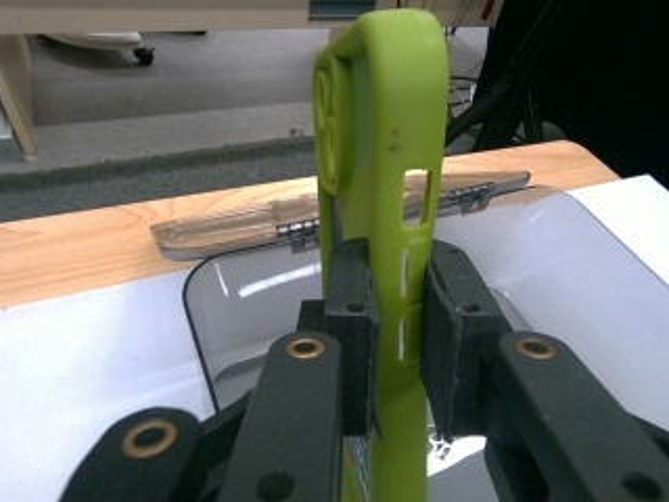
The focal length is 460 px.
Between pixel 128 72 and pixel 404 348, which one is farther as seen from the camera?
pixel 128 72

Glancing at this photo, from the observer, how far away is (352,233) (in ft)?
0.404

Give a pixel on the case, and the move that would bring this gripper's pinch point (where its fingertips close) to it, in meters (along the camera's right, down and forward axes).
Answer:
(385, 210), offset (-0.003, -0.015, -0.024)

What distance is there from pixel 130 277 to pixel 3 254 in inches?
3.60

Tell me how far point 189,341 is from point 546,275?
0.235 meters

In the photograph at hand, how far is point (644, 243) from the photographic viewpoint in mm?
406

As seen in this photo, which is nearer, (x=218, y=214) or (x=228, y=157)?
(x=218, y=214)

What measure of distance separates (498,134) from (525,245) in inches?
49.18

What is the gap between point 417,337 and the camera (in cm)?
9.8

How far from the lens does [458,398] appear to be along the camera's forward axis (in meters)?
0.079

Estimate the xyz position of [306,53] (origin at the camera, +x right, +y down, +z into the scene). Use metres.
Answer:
(-0.120, -0.850, 1.950)

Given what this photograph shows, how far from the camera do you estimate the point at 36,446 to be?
0.229 m

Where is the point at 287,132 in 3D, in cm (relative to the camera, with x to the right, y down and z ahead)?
(-15.8, -40.0, 154.0)

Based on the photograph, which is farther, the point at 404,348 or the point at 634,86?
the point at 634,86

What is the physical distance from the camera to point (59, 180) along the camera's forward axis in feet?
4.112

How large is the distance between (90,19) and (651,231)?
4.150 ft

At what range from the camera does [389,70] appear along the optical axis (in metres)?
0.081

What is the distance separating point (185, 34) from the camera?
1904mm
